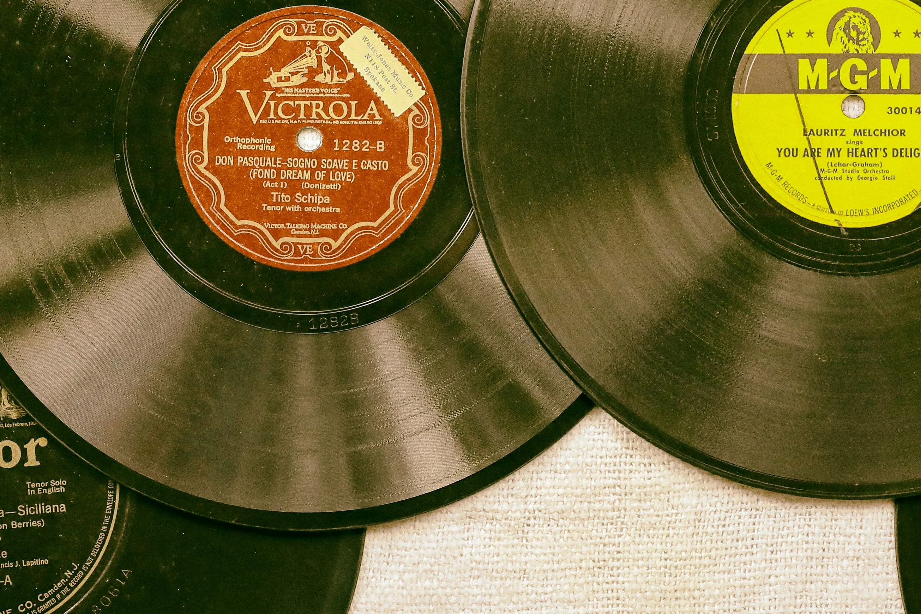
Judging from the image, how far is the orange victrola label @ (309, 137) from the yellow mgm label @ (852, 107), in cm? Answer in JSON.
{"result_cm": 17.5}
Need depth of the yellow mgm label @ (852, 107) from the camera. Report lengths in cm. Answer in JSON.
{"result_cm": 47.9}
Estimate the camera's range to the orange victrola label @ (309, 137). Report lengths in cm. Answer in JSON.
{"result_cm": 49.3}
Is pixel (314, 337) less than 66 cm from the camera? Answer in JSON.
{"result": true}
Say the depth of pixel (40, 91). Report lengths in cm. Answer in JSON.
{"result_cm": 48.4}
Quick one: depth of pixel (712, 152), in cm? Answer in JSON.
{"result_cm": 47.9}
